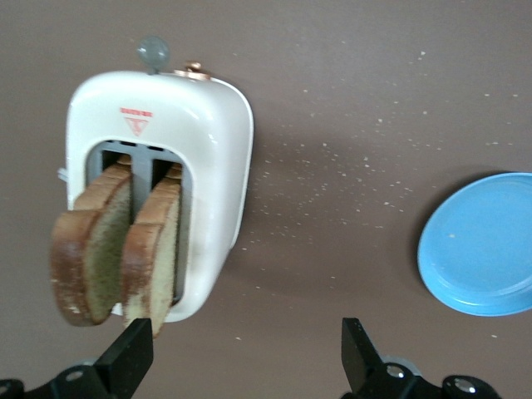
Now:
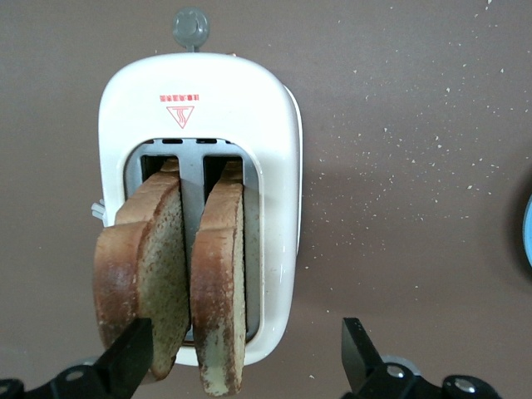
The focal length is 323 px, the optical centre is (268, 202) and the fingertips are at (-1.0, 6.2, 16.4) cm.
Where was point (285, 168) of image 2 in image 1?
[215, 179]
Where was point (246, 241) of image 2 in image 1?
[180, 229]
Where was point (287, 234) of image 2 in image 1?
[213, 228]
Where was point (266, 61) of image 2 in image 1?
[229, 68]
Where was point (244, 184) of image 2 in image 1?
[182, 186]
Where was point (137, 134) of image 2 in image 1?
[99, 134]
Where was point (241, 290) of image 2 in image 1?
[169, 266]
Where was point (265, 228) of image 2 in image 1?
[195, 222]
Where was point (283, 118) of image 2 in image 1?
[218, 140]
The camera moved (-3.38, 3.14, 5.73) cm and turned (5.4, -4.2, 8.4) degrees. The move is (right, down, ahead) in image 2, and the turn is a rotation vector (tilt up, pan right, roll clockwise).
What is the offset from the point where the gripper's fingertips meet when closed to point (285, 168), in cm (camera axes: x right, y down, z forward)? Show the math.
Match in image 1: (215, 179)
Lens distortion: small
Corrected for the turn = (215, 179) rotated by (-5.4, 4.2, -8.4) degrees = (239, 216)
Shift in y = 216 − 168 = 48 px
Pixels from centre = 216 − 202 = 14 px
Depth = (focal length × move down − pixels from centre × move ahead) ÷ shift = (323 × 3.14 − 14 × 5.73) ÷ 48 = (1014.22 − 80.22) ÷ 48 = 934 ÷ 48 = 19.5 cm
Right of the camera = (x − centre x) × depth ÷ focal length = (285 − 268) × 19.5 ÷ 323 = 1.0 cm
Down from the camera = (y − centre y) × depth ÷ focal length = (168 − 202) × 19.5 ÷ 323 = -2.1 cm
From the fingertips = (right, down, depth) − fingertips = (1.0, -2.1, 19.5) − (-1.0, 6.2, 16.4) = (2.0, -8.3, 3.1) cm
Between the fingers? no
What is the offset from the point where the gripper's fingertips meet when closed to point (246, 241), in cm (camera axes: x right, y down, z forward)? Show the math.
Match in image 1: (180, 229)
Lens distortion: small
Corrected for the turn = (180, 229) rotated by (-5.4, 4.2, -8.4) degrees = (211, 270)
Shift in x = 211 − 246 = -35 px
Pixels from centre = 211 − 268 = -57 px
Depth = (focal length × move right − pixels from centre × move ahead) ÷ shift = (323 × (-3.38) − (-57) × 5.73) ÷ (-35) = (-1091.74 − (-326.61)) ÷ (-35) = -765.13 ÷ (-35) = 21.9 cm
Right of the camera = (x − centre x) × depth ÷ focal length = (246 − 268) × 21.9 ÷ 323 = -1.5 cm
Down from the camera = (y − centre y) × depth ÷ focal length = (241 − 202) × 21.9 ÷ 323 = 2.6 cm
From the fingertips = (right, down, depth) − fingertips = (-1.5, 2.6, 21.9) − (-1.0, 6.2, 16.4) = (-0.5, -3.6, 5.5) cm
Between the fingers? no
